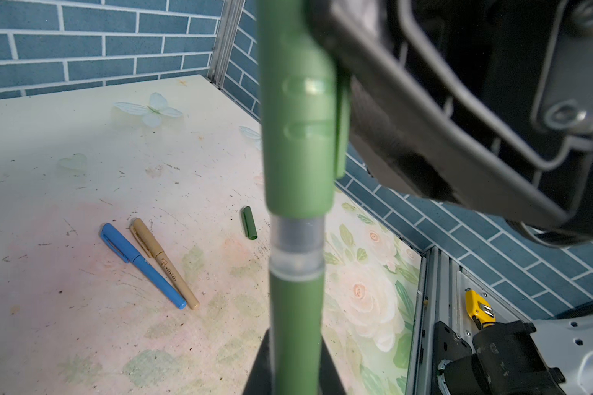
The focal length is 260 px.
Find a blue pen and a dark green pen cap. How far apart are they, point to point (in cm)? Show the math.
Blue pen: at (115, 240), depth ≈ 30.8 cm
Dark green pen cap: at (248, 220), depth ≈ 41.7 cm
Gap across the image ≈ 14.1 cm
Depth gap = 41.7 − 30.8 = 10.9 cm
Total distance = √(gap across the image² + depth gap²) = √(14.1² + 10.9²) = 17.8 cm
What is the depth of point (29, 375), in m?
0.218
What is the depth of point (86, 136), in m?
0.395
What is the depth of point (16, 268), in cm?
25.9
